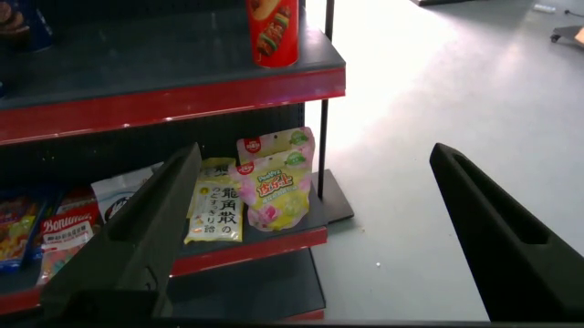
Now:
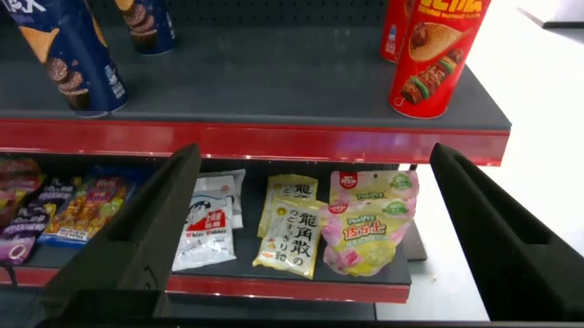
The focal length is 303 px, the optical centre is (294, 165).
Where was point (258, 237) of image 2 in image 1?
[187, 218]
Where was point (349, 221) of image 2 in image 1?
[259, 179]
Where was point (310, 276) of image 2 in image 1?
[240, 239]
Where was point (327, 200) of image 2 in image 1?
hidden
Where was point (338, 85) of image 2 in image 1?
[213, 54]
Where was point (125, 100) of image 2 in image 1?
[4, 94]
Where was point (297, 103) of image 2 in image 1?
[176, 71]
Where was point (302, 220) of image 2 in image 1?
[225, 194]
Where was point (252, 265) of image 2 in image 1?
[184, 243]
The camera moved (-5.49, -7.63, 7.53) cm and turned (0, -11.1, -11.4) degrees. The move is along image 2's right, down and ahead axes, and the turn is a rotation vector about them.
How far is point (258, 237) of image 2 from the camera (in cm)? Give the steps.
In image 1: (187, 218)
Lens distortion: small
Corrected for the turn = (187, 218) rotated by (0, 11.1, 11.4) degrees = (241, 200)
Shift in y = 200 - 237 = -37 px
Pixels from centre = 200 - 165 = 35 px
Depth = (focal length * move down - pixels from centre * move ahead) / shift = (303 * (-7.63) - 35 * 7.53) / (-37) = (-2311.89 - 263.55) / (-37) = -2575.44 / (-37) = 69.6 cm
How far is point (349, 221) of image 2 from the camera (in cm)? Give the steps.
In image 1: (259, 179)
Lens distortion: small
Corrected for the turn = (259, 179) rotated by (0, 11.1, 11.4) degrees = (315, 178)
Shift in y = 178 - 221 = -43 px
Pixels from centre = 178 - 165 = 13 px
Depth = (focal length * move down - pixels from centre * move ahead) / shift = (303 * (-7.63) - 13 * 7.53) / (-43) = (-2311.89 - 97.89) / (-43) = -2409.78 / (-43) = 56.0 cm
